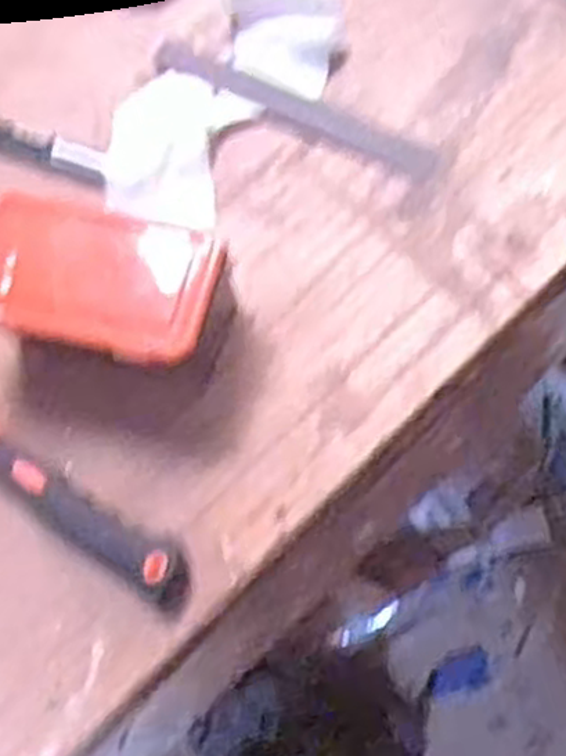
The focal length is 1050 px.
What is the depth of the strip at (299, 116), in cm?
68.0
